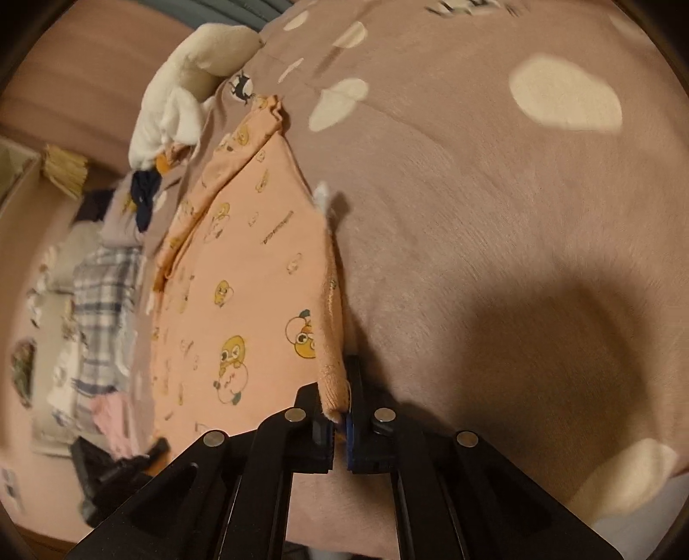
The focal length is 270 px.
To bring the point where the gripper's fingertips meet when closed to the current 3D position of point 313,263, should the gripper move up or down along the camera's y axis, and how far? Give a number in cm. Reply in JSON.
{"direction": "up", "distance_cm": 5.3}

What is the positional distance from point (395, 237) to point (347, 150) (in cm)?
7.9

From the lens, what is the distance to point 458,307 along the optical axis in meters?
0.09

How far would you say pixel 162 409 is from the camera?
251 millimetres

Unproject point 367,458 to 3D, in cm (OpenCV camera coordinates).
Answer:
(0.7, 4.7, 6.7)

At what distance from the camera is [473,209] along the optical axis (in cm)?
9.4

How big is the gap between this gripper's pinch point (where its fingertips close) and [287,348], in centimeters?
3.2

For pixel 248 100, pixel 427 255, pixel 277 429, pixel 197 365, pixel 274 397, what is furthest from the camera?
pixel 248 100

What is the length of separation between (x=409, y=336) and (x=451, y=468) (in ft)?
0.17

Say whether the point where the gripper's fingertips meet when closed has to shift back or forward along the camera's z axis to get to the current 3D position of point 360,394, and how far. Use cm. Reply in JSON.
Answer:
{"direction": "back", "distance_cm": 3.9}

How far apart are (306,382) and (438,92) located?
0.18 metres

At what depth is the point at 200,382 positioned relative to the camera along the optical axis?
0.19 meters

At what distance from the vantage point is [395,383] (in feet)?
0.32

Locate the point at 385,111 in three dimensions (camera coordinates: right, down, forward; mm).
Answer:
(27, -119, 140)

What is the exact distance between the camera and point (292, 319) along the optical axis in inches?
5.40

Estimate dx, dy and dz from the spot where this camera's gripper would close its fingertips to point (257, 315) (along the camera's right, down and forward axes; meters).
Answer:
(-0.055, -0.025, 0.030)

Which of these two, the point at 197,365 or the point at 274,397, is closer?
the point at 274,397

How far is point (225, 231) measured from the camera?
0.23 meters

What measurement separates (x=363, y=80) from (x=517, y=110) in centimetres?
13.9

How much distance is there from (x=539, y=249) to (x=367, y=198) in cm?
8.6

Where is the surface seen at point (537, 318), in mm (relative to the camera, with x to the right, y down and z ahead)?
(64, 7, 71)

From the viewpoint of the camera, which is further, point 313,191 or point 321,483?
point 313,191

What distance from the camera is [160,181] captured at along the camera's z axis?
0.59m

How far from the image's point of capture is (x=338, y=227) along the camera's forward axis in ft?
0.45

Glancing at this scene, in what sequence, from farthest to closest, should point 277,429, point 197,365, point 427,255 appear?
point 197,365
point 427,255
point 277,429

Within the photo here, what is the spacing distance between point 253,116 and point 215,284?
203mm

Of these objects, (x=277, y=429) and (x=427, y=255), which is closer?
(x=277, y=429)
